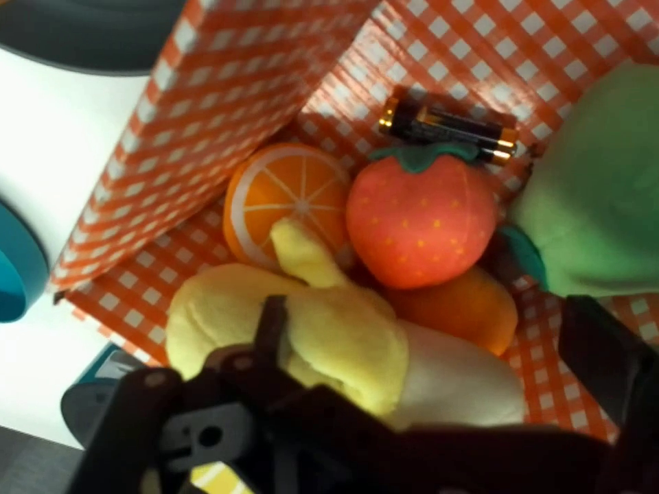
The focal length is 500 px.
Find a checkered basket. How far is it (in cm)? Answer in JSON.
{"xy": [279, 71], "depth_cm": 15.0}
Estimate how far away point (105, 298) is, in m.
0.181
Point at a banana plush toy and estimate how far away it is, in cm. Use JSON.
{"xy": [414, 374], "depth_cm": 15.5}
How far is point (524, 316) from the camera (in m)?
0.213
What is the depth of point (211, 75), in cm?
11.9
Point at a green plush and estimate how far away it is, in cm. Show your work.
Position in the image: (636, 211)
Edge pixels: (632, 64), (632, 293)
Span in the image = 293 − 64 = 229 px
Actual span ≈ 7.0 cm
Depth = focal length × actual span / span in the image = 500 × 7.0 / 229 = 15.3 cm
